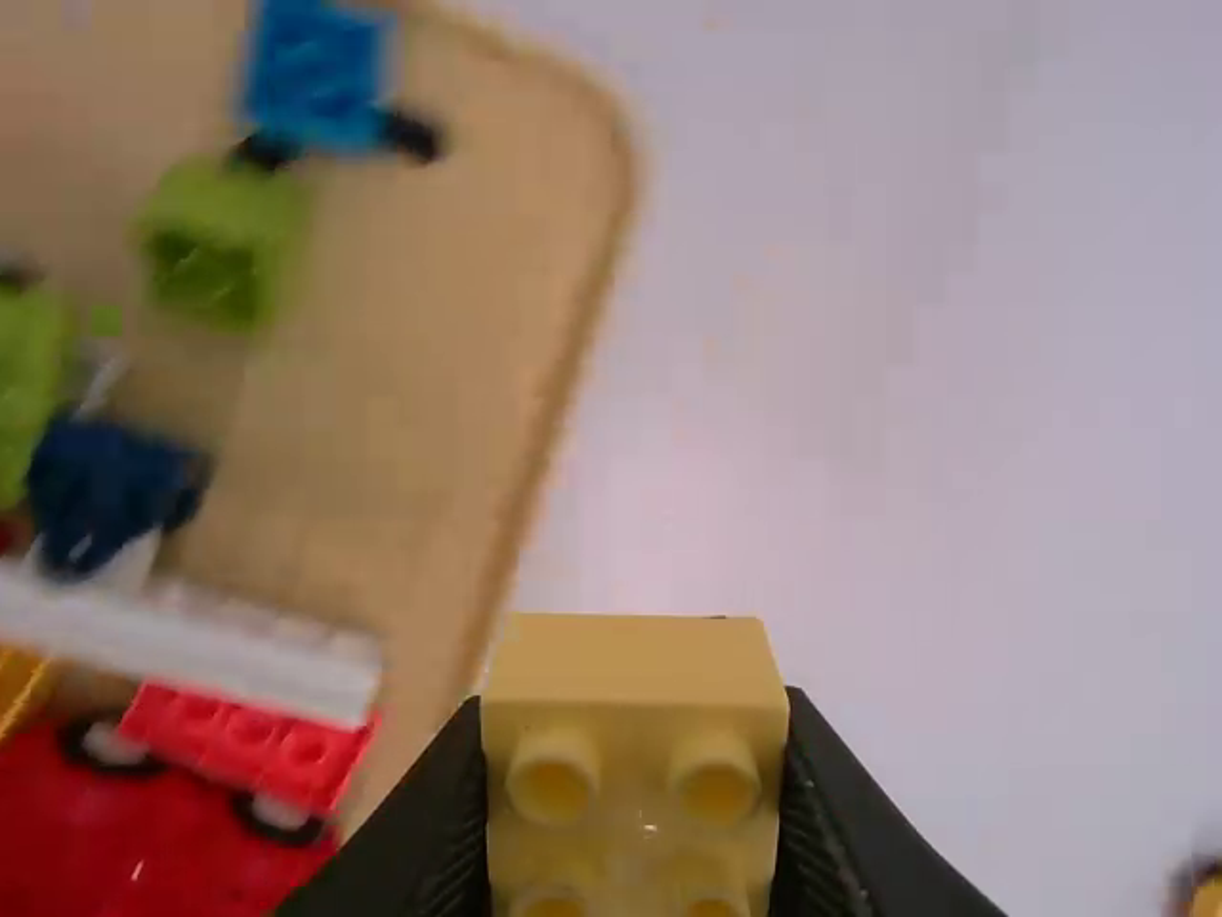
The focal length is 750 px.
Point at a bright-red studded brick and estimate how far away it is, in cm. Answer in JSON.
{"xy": [251, 742], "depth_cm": 21.2}
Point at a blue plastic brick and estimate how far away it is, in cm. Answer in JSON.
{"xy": [316, 79], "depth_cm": 19.0}
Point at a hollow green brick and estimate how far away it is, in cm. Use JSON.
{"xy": [216, 251], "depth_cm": 19.2}
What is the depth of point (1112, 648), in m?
0.290
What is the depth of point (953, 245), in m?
0.261
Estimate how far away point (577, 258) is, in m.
0.234
